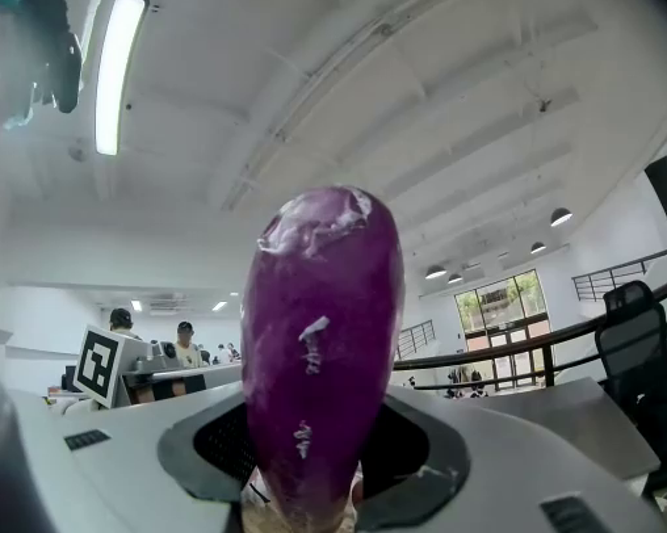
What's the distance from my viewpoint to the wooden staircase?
wooden staircase not visible
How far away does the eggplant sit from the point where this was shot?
approx. 6.0 centimeters
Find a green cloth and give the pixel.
no green cloth in this image
